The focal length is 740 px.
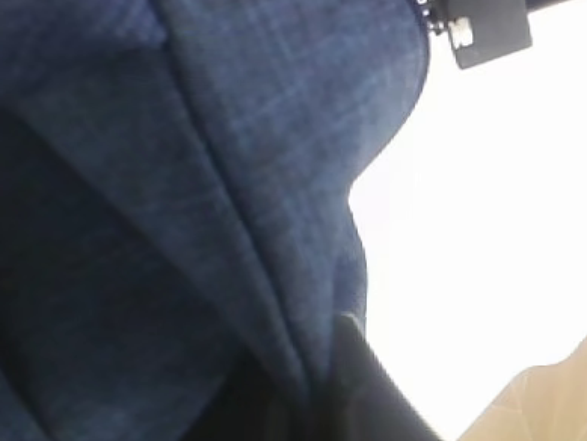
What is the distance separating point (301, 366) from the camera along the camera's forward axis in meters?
0.09

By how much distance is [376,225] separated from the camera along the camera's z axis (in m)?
0.41

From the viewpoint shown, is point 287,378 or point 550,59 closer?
point 287,378

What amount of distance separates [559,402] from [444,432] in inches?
57.33

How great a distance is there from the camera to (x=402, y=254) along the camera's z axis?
418mm

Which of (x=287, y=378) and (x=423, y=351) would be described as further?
(x=423, y=351)

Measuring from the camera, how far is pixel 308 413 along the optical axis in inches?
3.75

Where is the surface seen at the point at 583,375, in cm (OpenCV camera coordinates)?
(69.7, 37.0, 182.7)

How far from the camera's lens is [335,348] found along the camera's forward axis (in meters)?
0.10

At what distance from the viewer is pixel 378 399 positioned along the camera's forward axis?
0.09 metres

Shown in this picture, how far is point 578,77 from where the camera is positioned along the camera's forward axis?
513 mm

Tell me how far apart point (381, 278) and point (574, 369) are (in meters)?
1.56

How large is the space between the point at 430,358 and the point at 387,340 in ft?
0.12

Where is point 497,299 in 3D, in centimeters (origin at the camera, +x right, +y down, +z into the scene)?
(12.8, 4.9, 47.1)

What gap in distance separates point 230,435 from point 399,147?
34.1cm

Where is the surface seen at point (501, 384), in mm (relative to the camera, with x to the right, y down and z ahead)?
(131, 102, 476)

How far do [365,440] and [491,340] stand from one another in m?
0.41

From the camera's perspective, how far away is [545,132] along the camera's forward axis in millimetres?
493

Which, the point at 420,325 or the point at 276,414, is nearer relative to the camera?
the point at 276,414

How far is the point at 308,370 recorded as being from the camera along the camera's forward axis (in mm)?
94
